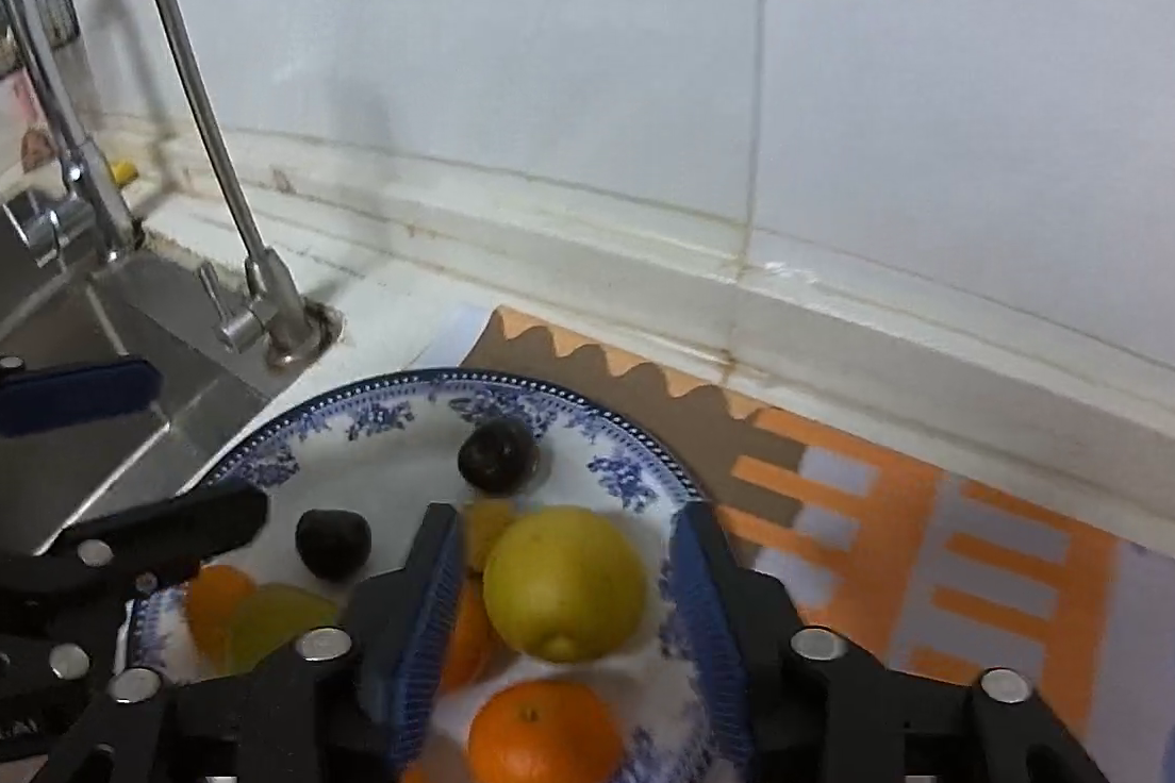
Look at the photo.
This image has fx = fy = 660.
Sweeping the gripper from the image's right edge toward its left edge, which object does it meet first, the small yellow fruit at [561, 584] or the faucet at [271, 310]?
The small yellow fruit
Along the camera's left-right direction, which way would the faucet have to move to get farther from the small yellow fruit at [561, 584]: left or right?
Left
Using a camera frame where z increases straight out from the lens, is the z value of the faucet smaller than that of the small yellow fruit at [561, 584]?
No
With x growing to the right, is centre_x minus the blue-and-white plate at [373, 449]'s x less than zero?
No
